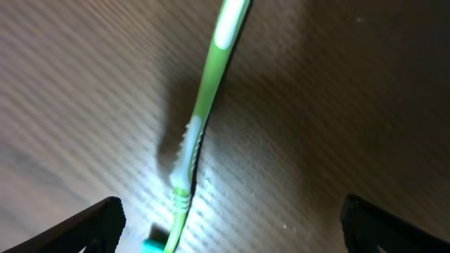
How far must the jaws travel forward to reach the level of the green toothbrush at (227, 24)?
34 mm
